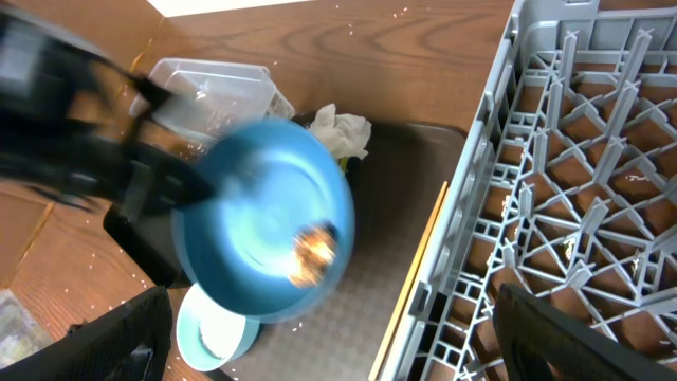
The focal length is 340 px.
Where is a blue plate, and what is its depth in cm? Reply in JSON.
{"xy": [271, 169], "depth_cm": 39.2}
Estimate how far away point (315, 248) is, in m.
0.350
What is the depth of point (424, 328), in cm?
32.9
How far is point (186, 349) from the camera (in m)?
0.452
